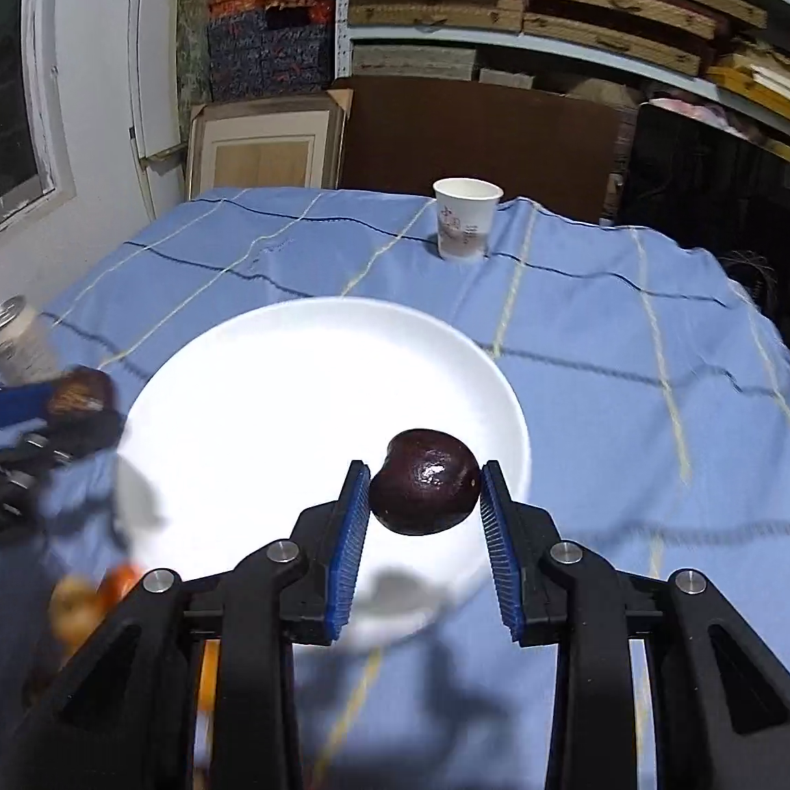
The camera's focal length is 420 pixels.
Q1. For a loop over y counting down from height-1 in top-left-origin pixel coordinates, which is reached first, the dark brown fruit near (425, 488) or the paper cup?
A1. The dark brown fruit

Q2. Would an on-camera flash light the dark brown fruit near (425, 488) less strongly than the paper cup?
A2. No

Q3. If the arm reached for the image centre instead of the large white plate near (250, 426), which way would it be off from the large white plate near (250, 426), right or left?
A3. Right

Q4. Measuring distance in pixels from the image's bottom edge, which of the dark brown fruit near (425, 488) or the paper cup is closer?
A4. The dark brown fruit

